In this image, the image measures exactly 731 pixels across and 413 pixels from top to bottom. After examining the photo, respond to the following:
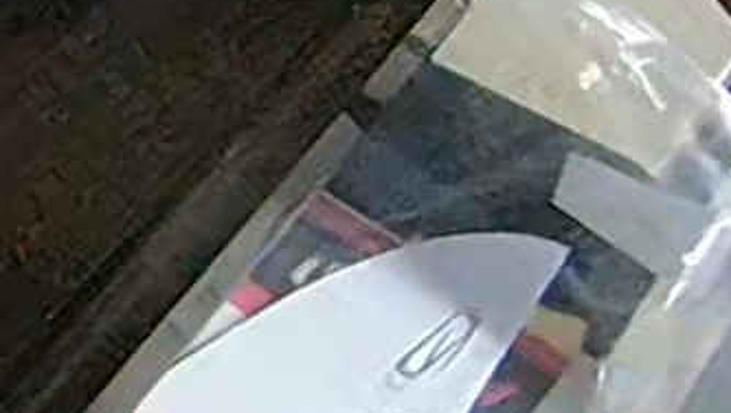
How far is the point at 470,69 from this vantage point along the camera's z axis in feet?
1.479

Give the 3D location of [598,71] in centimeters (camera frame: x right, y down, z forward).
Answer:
(7.8, -4.5, 44.8)

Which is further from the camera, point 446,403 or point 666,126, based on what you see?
point 666,126

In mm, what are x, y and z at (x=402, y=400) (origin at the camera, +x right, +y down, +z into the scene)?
(11, 56, 381)

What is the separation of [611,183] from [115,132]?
17.0 cm

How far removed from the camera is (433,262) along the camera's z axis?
40.9cm

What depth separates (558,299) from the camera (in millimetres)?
406

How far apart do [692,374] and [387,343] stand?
96 mm

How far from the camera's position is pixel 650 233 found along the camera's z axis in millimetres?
422

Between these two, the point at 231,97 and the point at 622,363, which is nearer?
the point at 231,97

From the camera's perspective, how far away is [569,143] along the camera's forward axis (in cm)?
43.9

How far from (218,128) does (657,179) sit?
159mm

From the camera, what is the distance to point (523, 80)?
17.64 inches

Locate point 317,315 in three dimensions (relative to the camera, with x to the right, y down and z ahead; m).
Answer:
(-0.015, 0.033, 0.399)

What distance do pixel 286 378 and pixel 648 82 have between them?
0.529 feet

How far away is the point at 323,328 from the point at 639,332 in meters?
0.096

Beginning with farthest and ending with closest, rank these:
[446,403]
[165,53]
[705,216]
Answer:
[705,216], [446,403], [165,53]

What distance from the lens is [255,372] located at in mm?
388

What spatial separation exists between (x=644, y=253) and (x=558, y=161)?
0.136ft

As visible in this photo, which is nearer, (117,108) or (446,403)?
(117,108)

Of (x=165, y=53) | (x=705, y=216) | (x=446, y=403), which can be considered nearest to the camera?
(x=165, y=53)

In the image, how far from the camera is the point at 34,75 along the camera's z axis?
0.331 metres

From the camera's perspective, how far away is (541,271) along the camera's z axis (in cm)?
40.9
